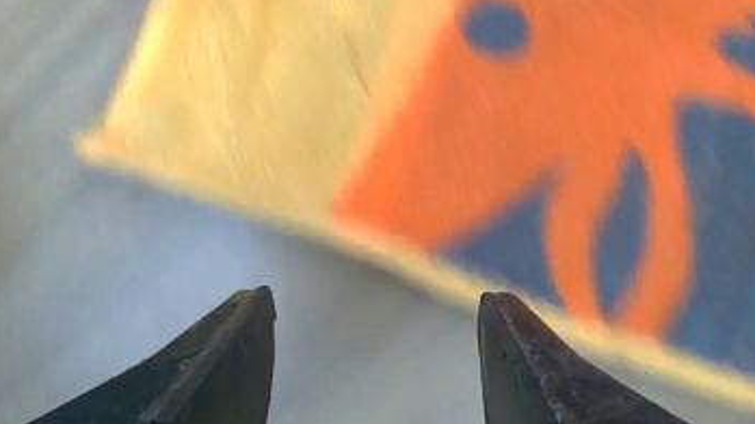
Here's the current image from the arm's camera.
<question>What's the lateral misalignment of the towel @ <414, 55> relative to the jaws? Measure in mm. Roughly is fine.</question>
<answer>Right: 8 mm.</answer>
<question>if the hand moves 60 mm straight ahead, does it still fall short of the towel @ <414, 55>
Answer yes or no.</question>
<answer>Yes.</answer>
